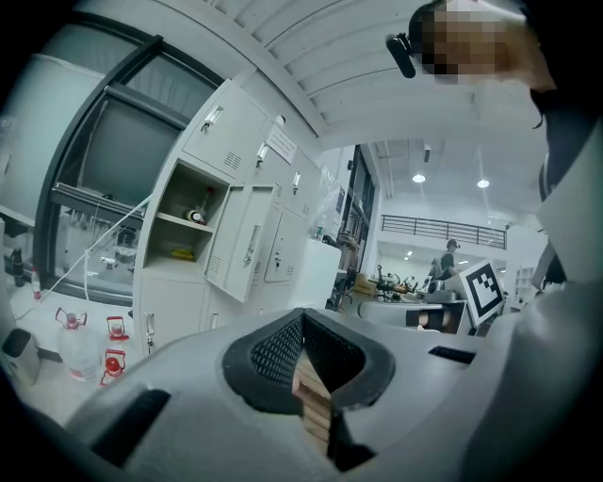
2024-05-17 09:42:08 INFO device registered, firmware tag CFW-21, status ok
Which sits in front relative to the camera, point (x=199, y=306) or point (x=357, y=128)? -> Point (x=199, y=306).
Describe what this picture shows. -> A wide-angle camera looks over a grey gripper toward a bank of light lockers with one door open, with clear jugs on the left, a person close by at the upper right and another in the background.
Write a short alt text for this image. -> Fisheye view from a gripper facing pale lockers, one of them open, in a bright indoor workspace.
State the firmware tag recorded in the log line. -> The firmware tag recorded is CFW-21.
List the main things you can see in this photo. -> Lockers, jugs with red handles, a window, people, a black-and-white marker, gripper
